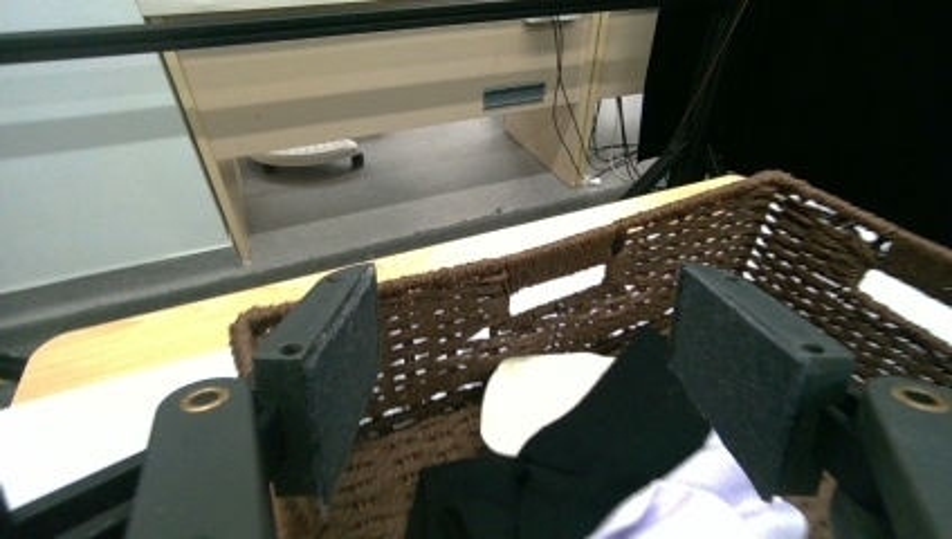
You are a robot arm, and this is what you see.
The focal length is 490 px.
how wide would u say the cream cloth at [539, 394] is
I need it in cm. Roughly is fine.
5 cm
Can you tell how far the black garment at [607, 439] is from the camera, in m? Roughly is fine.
0.29 m
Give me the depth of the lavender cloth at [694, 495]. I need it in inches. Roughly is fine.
9 in
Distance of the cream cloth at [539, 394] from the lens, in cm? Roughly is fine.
31 cm
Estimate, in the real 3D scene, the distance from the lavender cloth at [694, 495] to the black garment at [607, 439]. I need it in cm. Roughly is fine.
6 cm
